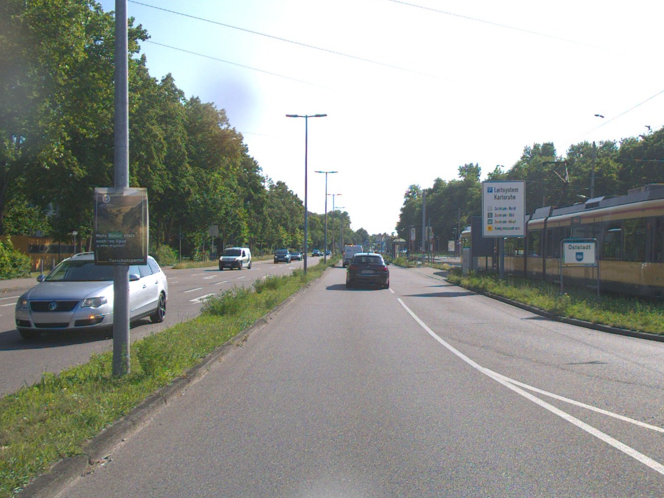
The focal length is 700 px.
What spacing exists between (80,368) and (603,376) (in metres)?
6.33

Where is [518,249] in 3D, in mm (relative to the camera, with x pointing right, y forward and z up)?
(10429, 38645, -39)

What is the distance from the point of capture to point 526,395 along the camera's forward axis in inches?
289

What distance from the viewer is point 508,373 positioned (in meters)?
8.91

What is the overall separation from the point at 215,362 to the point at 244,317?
526 centimetres

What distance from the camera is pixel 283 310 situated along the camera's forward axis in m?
18.3

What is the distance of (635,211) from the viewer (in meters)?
21.1

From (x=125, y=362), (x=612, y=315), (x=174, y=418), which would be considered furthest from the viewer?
(x=612, y=315)

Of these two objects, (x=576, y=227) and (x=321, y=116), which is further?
(x=321, y=116)

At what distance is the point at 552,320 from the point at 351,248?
47275 mm

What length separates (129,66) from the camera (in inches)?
314

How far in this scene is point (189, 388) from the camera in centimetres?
783

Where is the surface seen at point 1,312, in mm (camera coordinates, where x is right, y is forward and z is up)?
(-8705, 18713, -1606)

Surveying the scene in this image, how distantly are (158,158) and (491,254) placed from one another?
29.1 m

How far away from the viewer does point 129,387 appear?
720 centimetres

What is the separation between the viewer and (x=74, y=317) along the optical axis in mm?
12136

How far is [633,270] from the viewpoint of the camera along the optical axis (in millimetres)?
21192

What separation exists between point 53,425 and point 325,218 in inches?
2441

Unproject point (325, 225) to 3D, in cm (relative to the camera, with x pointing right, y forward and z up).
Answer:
(-64, 6749, 218)

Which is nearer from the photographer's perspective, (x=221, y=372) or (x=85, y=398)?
(x=85, y=398)

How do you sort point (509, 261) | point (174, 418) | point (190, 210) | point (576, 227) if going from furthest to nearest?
point (190, 210) → point (509, 261) → point (576, 227) → point (174, 418)

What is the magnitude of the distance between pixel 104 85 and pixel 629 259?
2546 centimetres

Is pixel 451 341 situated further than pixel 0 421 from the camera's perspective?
Yes
